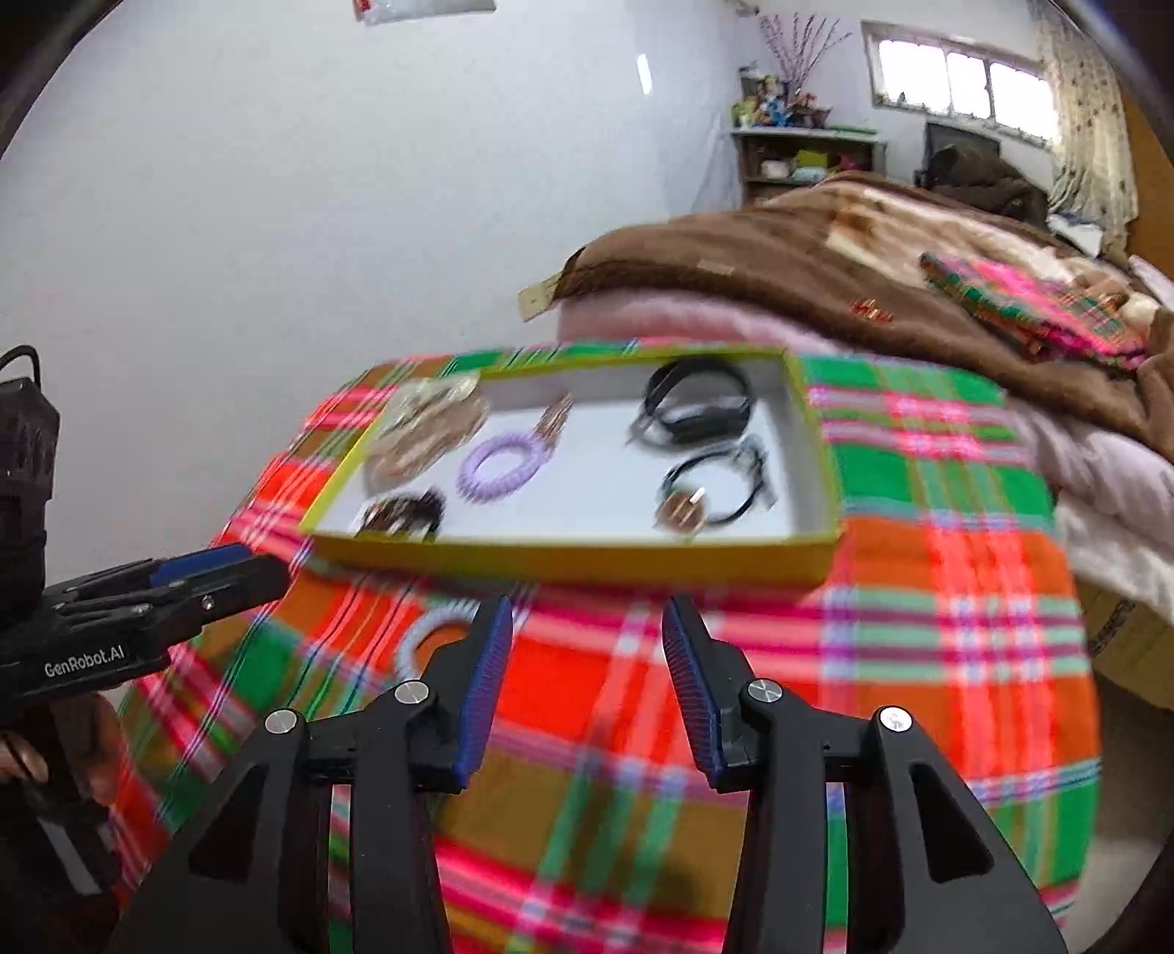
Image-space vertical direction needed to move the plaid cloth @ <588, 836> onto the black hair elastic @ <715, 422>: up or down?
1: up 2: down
1: up

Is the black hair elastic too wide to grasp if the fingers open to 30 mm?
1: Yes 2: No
1: Yes

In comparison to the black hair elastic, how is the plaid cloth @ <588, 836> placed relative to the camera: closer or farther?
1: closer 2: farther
1: closer

